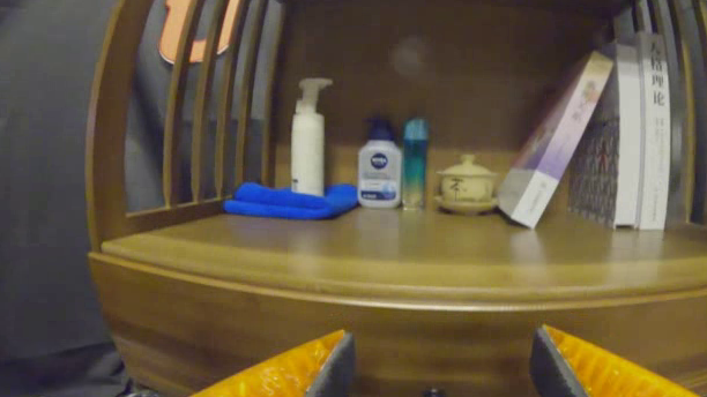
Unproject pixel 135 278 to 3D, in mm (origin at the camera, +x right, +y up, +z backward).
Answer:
(-169, -67, -237)

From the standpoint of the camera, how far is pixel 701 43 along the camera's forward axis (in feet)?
0.69

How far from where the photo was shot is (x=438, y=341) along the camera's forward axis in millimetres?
181

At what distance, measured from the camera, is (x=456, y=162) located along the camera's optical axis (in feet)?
1.70

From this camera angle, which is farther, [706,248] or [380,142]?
[380,142]

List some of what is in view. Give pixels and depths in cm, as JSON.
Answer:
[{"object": "brown wooden drawer", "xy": [436, 344], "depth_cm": 18.2}, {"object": "countertop", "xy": [436, 252], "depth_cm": 27.8}]

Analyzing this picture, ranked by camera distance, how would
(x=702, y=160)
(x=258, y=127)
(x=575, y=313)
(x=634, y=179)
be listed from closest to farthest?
1. (x=575, y=313)
2. (x=702, y=160)
3. (x=634, y=179)
4. (x=258, y=127)

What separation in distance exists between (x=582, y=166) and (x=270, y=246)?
40.3 centimetres

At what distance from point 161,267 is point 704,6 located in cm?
55.5

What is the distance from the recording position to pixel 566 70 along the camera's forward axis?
454 mm

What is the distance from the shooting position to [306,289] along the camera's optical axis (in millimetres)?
206

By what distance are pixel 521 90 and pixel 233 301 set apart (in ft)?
1.58

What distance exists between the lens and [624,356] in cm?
15.8

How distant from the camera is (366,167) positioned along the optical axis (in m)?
0.51

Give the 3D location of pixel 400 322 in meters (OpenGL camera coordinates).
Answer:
(0.022, -0.075, -0.186)

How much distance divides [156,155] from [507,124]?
0.93 metres

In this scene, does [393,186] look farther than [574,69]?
Yes

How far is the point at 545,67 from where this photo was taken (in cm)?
46.2
